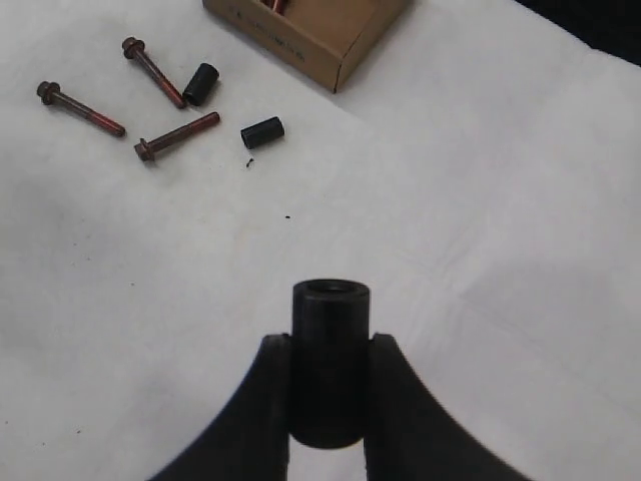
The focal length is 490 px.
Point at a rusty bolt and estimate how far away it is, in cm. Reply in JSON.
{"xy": [145, 149], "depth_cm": 39.1}
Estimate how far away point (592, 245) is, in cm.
42.2
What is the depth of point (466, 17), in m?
0.470
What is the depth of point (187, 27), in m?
0.433
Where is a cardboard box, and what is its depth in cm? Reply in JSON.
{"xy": [310, 44], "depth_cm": 40.0}
